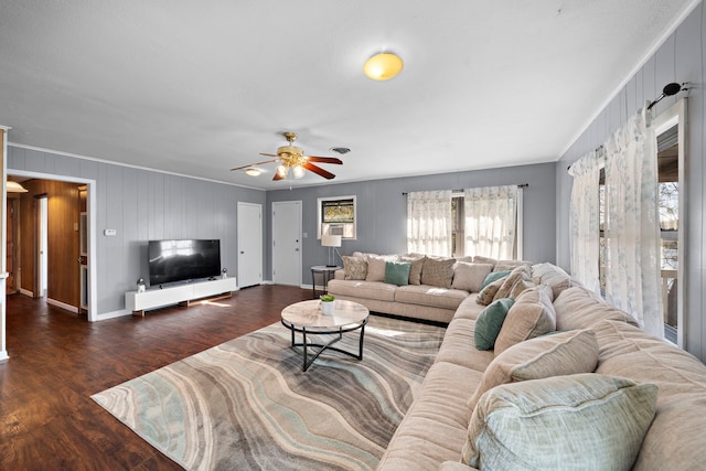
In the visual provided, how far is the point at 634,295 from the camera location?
1.80 m

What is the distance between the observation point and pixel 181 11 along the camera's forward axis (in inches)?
55.7

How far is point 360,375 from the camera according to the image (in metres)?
2.60

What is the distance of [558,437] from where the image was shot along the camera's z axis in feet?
2.35

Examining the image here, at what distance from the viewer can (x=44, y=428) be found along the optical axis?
6.30ft

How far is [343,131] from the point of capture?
3.11 metres

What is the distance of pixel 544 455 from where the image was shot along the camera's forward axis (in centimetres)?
69

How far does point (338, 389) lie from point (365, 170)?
3628 mm

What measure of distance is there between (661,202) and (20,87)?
14.9ft

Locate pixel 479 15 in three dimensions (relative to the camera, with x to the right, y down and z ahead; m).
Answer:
(0.64, -1.11, 1.44)

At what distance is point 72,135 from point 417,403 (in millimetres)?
4354

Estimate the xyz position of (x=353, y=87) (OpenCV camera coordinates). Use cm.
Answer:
(0, -111, 216)

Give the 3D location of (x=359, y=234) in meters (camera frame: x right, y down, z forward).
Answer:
(0.13, -0.02, 6.00)

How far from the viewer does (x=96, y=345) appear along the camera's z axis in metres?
3.29

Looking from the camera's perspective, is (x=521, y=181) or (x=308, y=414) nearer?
(x=308, y=414)

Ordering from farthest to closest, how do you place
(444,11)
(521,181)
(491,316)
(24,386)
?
(521,181)
(24,386)
(491,316)
(444,11)

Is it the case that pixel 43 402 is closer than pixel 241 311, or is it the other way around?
pixel 43 402

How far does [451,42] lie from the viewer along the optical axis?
5.37 feet

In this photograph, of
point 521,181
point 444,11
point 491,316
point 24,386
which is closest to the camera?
point 444,11

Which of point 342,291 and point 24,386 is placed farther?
point 342,291

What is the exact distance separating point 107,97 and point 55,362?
2638 mm

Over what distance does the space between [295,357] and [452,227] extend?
11.5 ft

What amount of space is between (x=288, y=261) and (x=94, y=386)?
458cm
